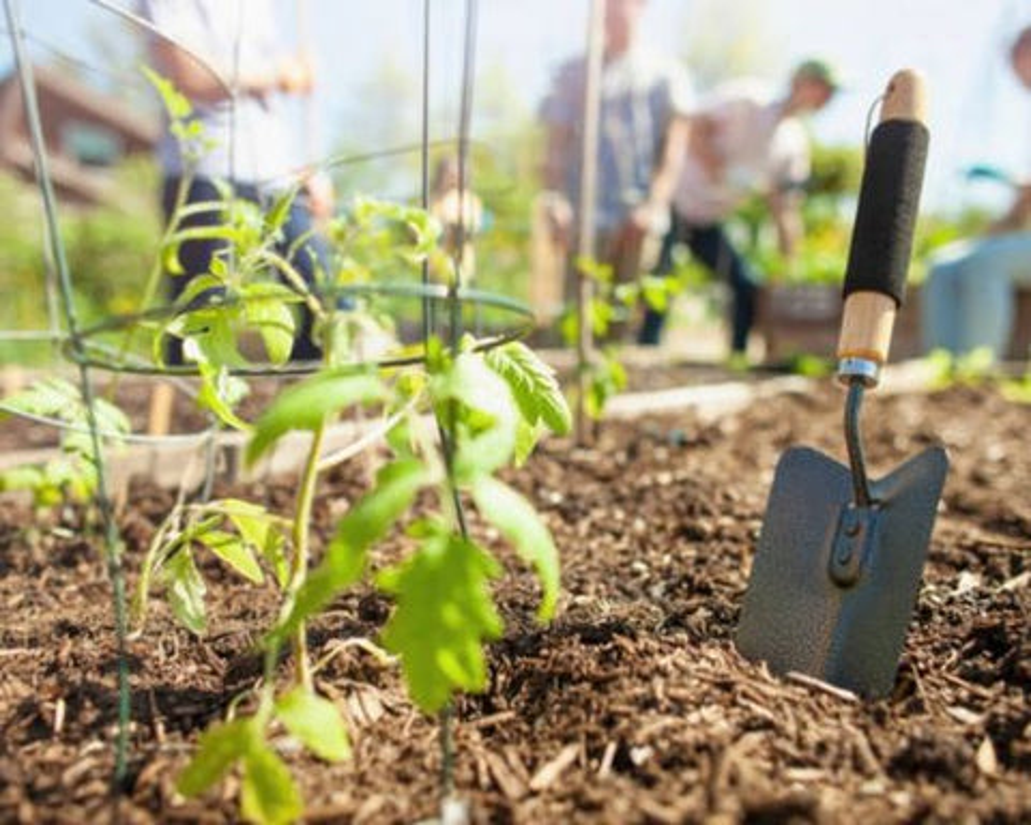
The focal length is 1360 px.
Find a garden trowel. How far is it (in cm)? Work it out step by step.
Location: (832, 503)
Edges: (823, 679), (909, 74)
Size in the image = √((909 − 823)² + (679 − 74)²) = 611 px
True size ≈ 28.3 cm
Distance from the camera = focal length × true size ÷ size in the image = 1360 × 28.3 ÷ 611 = 63.0 cm
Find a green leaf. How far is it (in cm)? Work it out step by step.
Location: (441, 617)
Edges: (434, 712), (447, 536)
Size in the image = √((447 − 434)² + (712 − 536)²) = 176 px
True size ≈ 5.9 cm
Distance from the camera = focal length × true size ÷ size in the image = 1360 × 5.9 ÷ 176 = 45.6 cm
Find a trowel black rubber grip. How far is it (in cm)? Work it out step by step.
Location: (888, 209)
Edges: (873, 291), (903, 121)
Size in the image = √((903 − 873)² + (291 − 121)²) = 173 px
True size ≈ 8.0 cm
Distance from the camera = focal length × true size ÷ size in the image = 1360 × 8.0 ÷ 173 = 62.9 cm
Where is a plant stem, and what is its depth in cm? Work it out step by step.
Location: (303, 548)
Edges: (297, 682), (323, 420)
Size in the image = √((323 − 297)² + (682 − 420)²) = 263 px
True size ≈ 10.4 cm
Distance from the camera = focal length × true size ÷ size in the image = 1360 × 10.4 ÷ 263 = 53.8 cm
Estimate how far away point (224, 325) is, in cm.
57.9
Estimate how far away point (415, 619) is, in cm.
45.5
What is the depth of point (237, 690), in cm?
57.5
